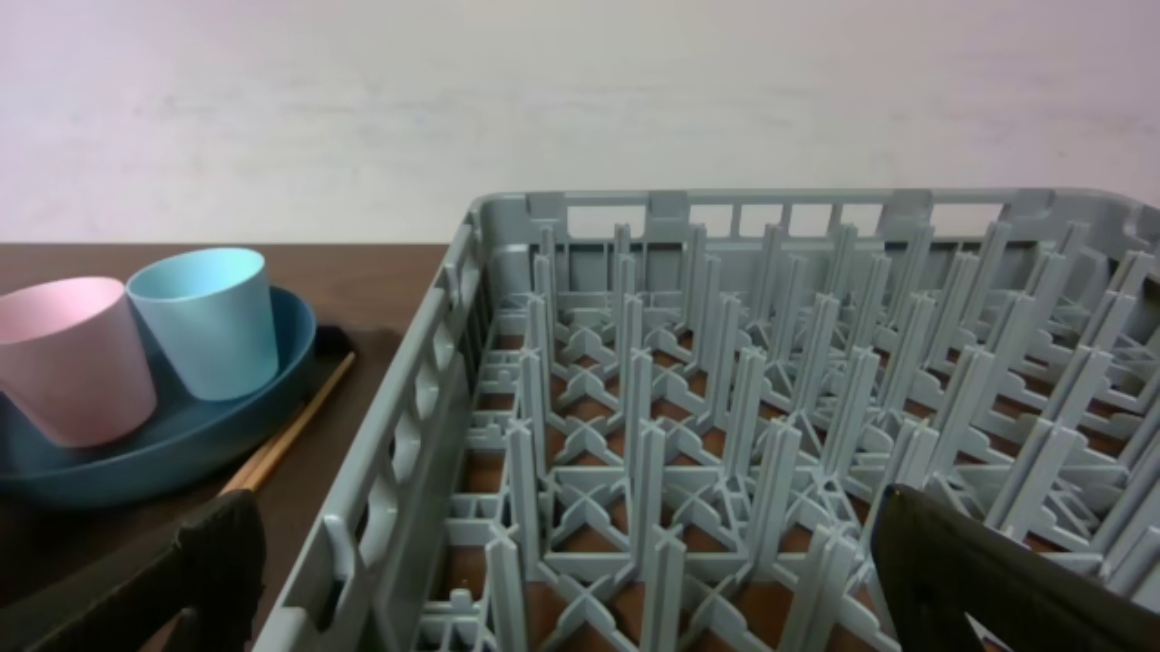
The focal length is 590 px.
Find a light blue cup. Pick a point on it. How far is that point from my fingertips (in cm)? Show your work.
Where the fingertips would meet: pixel (573, 539), depth ≈ 9.5 cm
Light blue cup: pixel (231, 341), depth ≈ 35.6 cm
Forward = object depth − fingertip depth = 35.6 − 9.5 = 26.1 cm
Right of the fingertips ≈ -20.9 cm
Down from the fingertips ≈ -2.4 cm
Straight-line distance = √(forward² + right² + down²) = √(26.1² + (-20.9)² + (-2.4)²) = 33.5 cm
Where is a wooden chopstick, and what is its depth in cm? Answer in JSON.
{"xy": [267, 455], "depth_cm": 33.6}
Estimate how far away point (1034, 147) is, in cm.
54.3
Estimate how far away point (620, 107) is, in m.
0.545
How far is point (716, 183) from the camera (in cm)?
57.6
